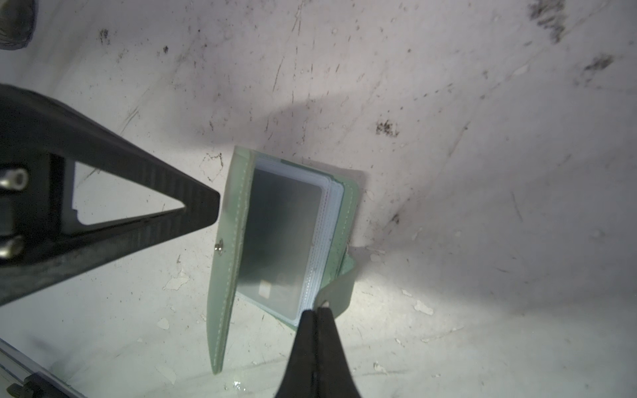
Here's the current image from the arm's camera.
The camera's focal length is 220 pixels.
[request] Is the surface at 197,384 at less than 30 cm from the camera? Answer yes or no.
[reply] yes
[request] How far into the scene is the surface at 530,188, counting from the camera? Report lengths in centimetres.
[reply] 10.7 cm
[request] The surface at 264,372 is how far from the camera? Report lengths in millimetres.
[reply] 173 mm
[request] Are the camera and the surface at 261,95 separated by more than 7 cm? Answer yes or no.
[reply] yes
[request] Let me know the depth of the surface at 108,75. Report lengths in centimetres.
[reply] 23.0 cm
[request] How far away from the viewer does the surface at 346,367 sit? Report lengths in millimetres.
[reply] 65 mm
